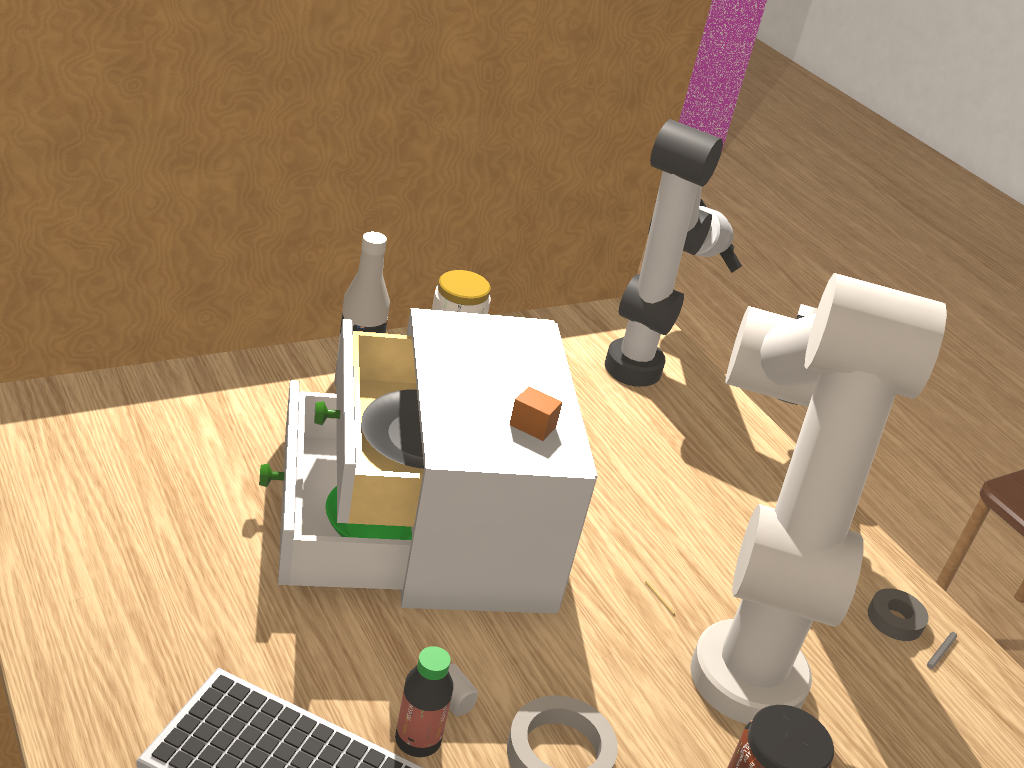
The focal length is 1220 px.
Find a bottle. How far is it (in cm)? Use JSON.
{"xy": [425, 704], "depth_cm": 115.6}
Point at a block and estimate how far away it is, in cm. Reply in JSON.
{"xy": [535, 413], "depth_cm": 130.1}
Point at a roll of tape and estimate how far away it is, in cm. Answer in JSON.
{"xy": [563, 715], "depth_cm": 125.8}
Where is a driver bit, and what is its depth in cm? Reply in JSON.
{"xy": [941, 650], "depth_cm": 144.4}
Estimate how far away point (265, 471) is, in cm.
140.3
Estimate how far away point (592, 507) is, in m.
1.555
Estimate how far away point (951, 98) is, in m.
5.203
